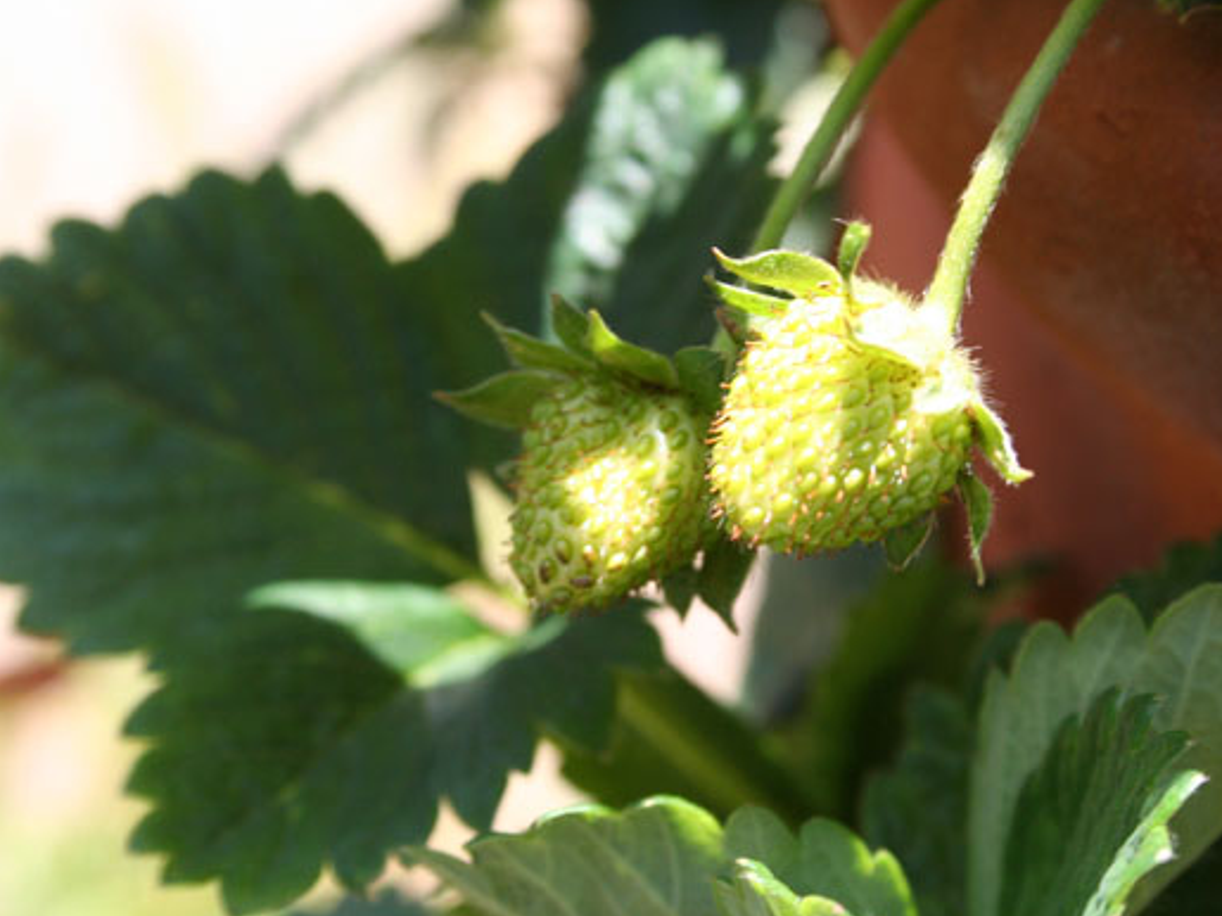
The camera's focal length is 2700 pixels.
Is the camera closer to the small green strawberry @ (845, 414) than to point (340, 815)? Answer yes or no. yes
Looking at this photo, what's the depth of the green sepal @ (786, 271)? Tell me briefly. The camera is 17.5 cm from the green sepal @ (786, 271).
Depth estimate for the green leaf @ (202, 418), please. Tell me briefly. I'd estimate 25.0 cm.
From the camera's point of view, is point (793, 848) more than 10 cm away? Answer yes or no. yes
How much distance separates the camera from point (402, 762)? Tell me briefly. Close to 22.1 cm.
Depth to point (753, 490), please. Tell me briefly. The camera is 17.5 cm from point (753, 490).
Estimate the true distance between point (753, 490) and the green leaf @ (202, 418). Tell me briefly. Around 8.9 cm, point to point.
